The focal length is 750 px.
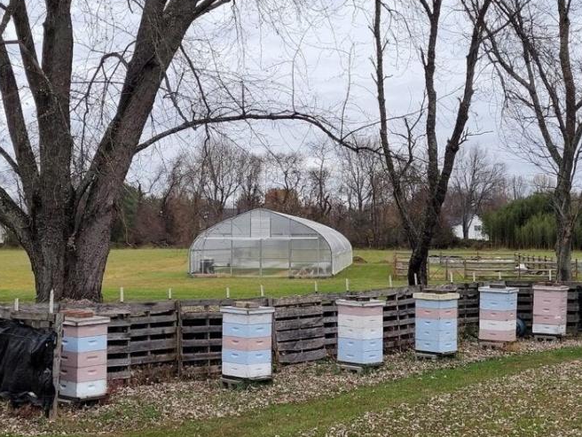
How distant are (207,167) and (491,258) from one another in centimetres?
3790

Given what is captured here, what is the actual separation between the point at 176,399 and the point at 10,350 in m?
2.19

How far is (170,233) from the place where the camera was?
2966 inches

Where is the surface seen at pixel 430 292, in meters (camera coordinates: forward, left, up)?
(14.29, -2.68, -1.43)

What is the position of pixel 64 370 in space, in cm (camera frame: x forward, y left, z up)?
(955, 282, -191)

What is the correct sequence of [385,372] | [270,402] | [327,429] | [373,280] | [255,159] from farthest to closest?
[255,159]
[373,280]
[385,372]
[270,402]
[327,429]

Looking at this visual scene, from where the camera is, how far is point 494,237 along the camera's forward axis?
72045mm

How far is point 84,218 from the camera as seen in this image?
11.7m

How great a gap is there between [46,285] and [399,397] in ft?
17.9

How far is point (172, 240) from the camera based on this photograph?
75751 millimetres

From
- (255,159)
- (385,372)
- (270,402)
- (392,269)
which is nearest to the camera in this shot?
(270,402)

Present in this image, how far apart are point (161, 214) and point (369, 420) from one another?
57.8 meters

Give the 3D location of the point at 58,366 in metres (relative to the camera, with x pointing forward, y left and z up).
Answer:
(9.28, 2.80, -1.80)

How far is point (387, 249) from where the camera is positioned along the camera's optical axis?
70534mm

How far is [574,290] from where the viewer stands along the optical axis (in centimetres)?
1683

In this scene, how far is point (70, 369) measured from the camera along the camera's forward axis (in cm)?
948

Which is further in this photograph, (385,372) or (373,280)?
(373,280)

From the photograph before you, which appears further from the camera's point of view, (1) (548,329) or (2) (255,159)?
(2) (255,159)

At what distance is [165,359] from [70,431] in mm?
3086

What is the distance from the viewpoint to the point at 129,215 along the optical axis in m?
19.8

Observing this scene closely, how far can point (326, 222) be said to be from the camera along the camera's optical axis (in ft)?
242

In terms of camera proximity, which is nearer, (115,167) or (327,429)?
(327,429)

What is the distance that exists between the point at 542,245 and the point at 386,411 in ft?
208
